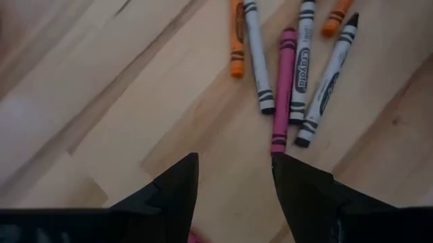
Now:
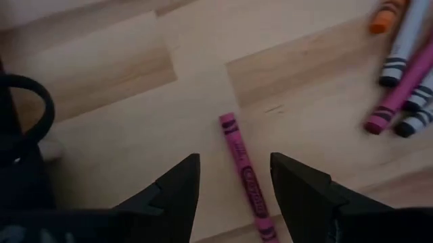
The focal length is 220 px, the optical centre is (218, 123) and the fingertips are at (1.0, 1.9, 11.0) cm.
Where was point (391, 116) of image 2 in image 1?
[284, 139]
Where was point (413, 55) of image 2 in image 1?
[275, 80]
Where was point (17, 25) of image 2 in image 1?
out of view
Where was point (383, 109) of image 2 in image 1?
[276, 135]
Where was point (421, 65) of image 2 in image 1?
[284, 86]
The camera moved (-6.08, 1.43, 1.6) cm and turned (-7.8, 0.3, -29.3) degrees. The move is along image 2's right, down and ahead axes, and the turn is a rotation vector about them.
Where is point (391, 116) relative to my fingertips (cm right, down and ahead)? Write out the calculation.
Same point in image 1: (284, 139)
Lens distortion: small
Corrected for the turn = (284, 139) rotated by (7.8, -0.3, 29.3) degrees = (273, 140)
Parallax in x = 273 − 391 = -118 px
Pixels from centre = 273 − 218 = 55 px
Depth = (focal length × move right − pixels from centre × move ahead) / parallax = (220 × (-6.08) − 55 × 1.6) / (-118) = (-1337.6 − 88) / (-118) = -1425.6 / (-118) = 12.1 cm
Right of the camera ≈ 9.7 cm
Down from the camera ≈ -0.4 cm
From the fingertips = (right, down, depth) − fingertips = (9.7, -0.4, 12.1) − (1.0, 1.9, 11.0) = (8.7, -2.3, 1.1) cm
Between the fingers? no
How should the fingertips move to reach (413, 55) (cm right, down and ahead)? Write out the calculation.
Same point in image 1: (275, 80)
Lens distortion: small
Corrected for the turn = (275, 80) rotated by (7.8, -0.3, 29.3) degrees = (297, 84)
Parallax in x = 297 − 413 = -116 px
Pixels from centre = 297 − 218 = 79 px
Depth = (focal length × move right − pixels from centre × move ahead) / parallax = (220 × (-6.08) − 79 × 1.6) / (-116) = (-1337.6 − 126.4) / (-116) = -1464 / (-116) = 12.6 cm
Right of the camera ≈ 11.3 cm
Down from the camera ≈ -4.0 cm
From the fingertips = (right, down, depth) − fingertips = (11.3, -4.0, 12.6) − (1.0, 1.9, 11.0) = (10.3, -5.9, 1.6) cm
Between the fingers? no
